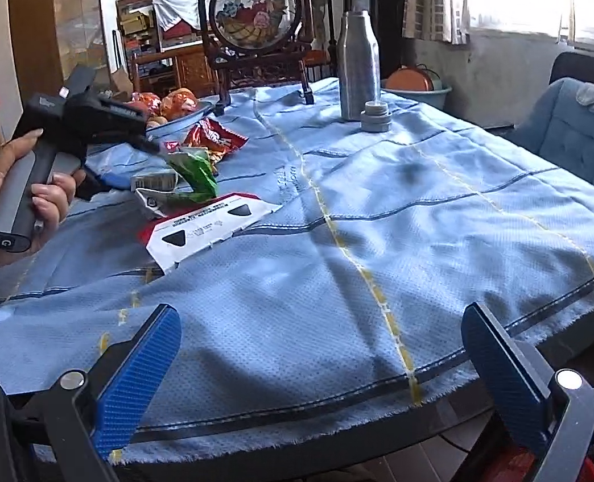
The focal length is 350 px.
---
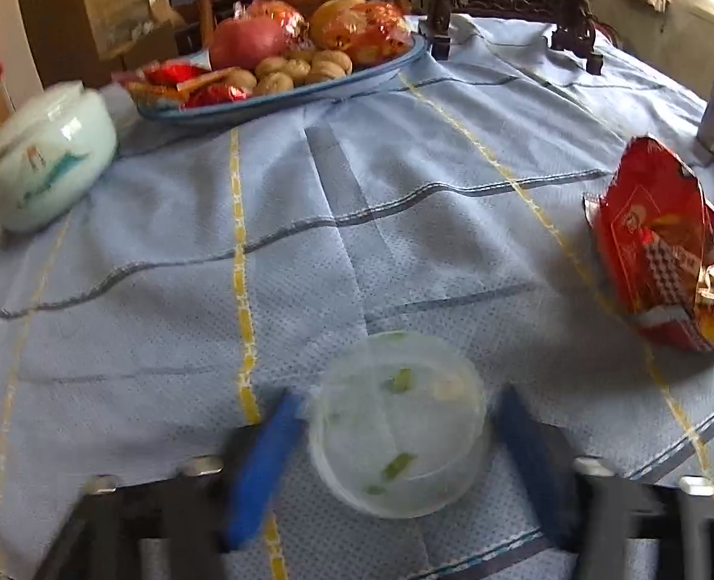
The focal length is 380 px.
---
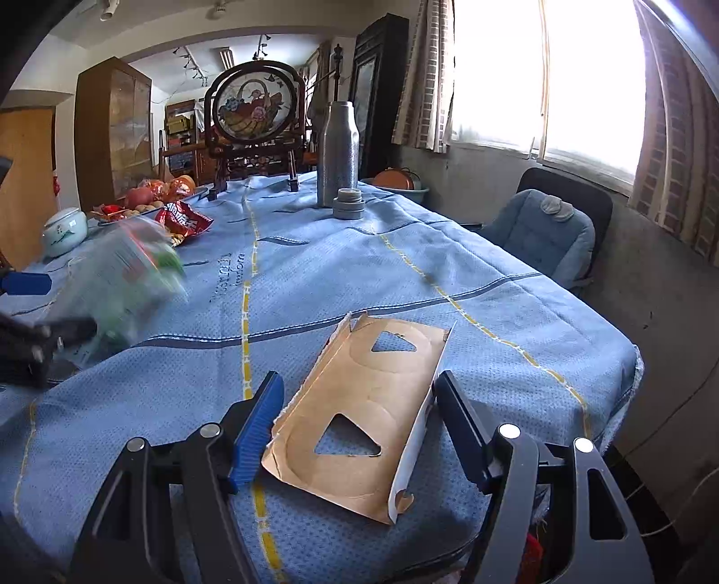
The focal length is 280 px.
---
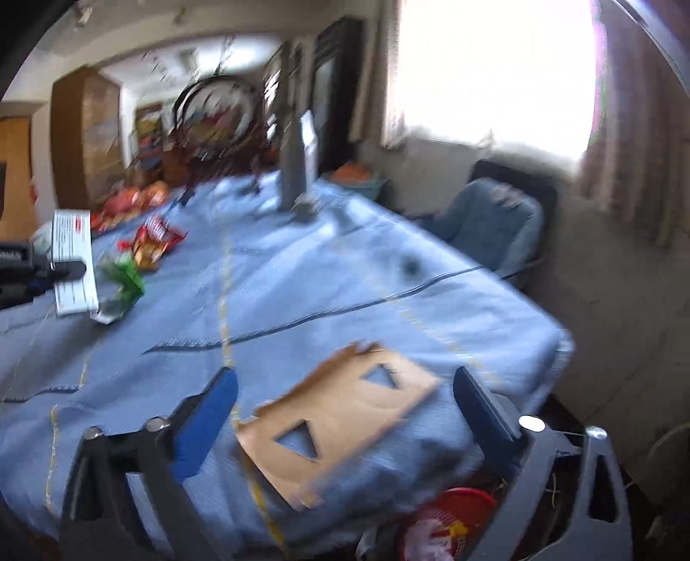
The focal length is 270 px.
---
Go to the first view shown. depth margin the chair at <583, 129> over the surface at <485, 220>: 453 millimetres
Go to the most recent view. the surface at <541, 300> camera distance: 831 millimetres
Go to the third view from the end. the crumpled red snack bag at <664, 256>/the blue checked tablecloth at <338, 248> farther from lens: The blue checked tablecloth
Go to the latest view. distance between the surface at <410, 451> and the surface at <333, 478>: 43 millimetres
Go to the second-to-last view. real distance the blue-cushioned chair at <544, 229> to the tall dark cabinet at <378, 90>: 1375 millimetres
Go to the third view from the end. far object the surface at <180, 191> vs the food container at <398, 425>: The surface at <180, 191>
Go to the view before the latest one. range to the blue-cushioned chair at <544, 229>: 753 millimetres
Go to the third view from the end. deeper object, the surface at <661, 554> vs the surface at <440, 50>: The surface at <440, 50>
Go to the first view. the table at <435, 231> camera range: 259 millimetres
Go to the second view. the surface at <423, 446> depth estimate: 104 millimetres
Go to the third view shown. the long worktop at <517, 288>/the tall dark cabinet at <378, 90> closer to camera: The long worktop
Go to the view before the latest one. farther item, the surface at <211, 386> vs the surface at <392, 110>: The surface at <392, 110>
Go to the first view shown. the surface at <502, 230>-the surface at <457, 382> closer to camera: The surface at <457, 382>
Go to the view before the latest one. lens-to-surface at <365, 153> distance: 1679 millimetres
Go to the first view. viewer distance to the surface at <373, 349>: 165 millimetres
